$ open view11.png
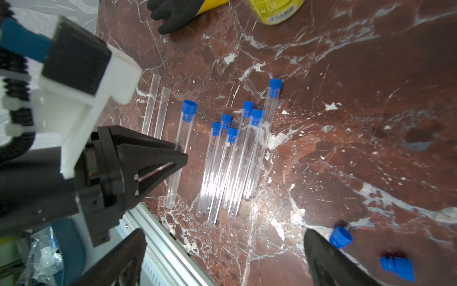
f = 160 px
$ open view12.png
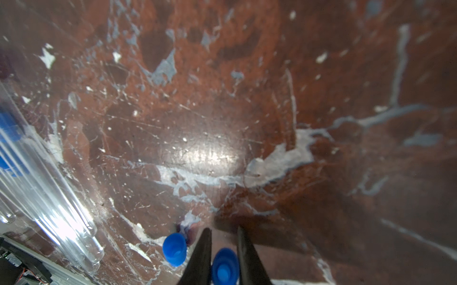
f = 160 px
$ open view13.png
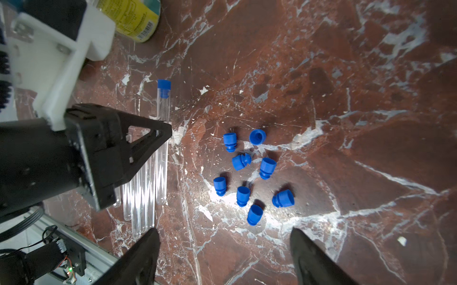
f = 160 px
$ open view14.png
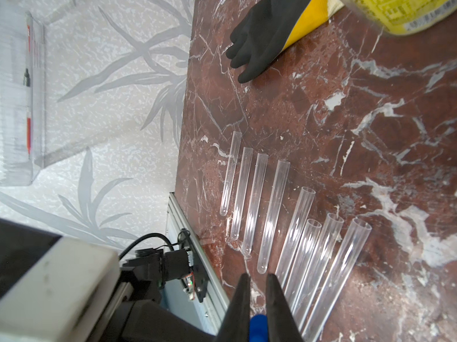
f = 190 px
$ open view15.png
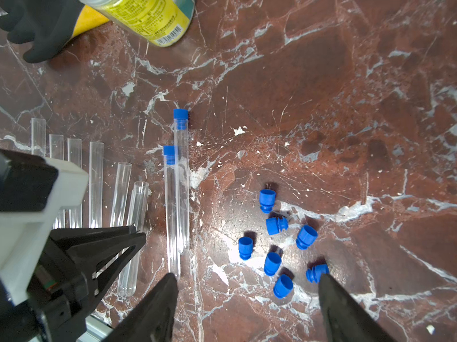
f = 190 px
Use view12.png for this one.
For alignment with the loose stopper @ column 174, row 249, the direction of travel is left.
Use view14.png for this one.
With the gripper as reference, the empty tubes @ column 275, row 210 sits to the right.
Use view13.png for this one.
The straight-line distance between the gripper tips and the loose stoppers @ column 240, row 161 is 9.6 cm.
